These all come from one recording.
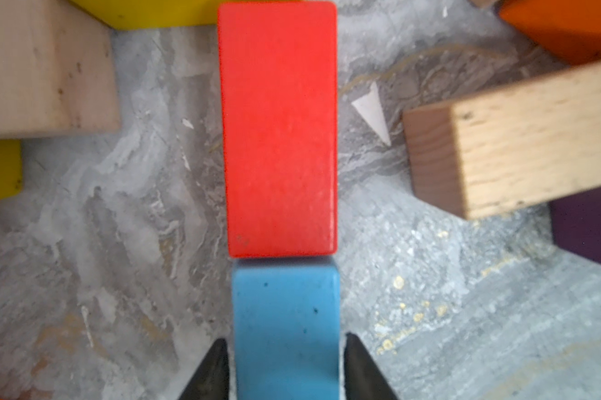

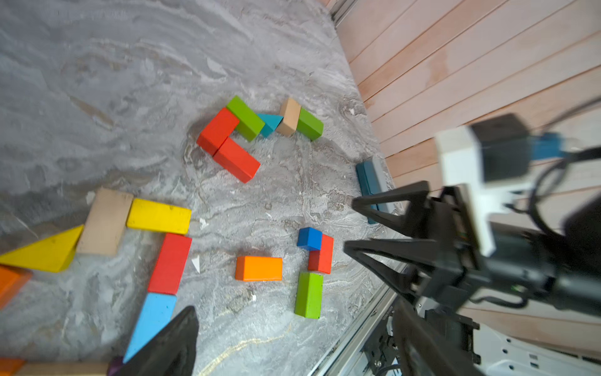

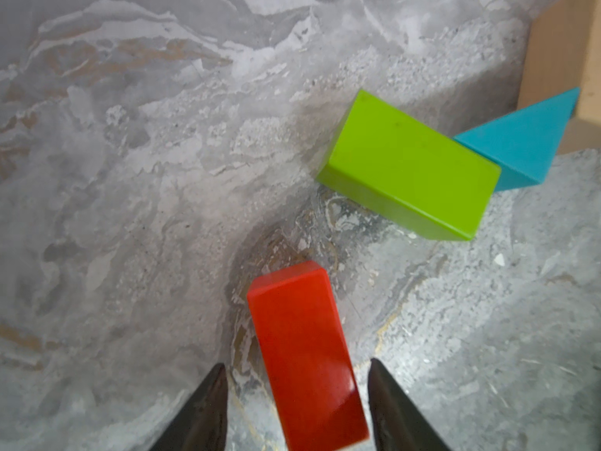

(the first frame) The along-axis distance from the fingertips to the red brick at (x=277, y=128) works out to 0.8 centimeters.
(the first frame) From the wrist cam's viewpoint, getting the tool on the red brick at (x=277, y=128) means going up.
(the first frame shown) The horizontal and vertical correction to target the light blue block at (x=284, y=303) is 0.0 centimeters to the left and 2.5 centimeters up.
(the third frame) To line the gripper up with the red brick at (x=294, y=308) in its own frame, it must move 2.7 centimeters up.
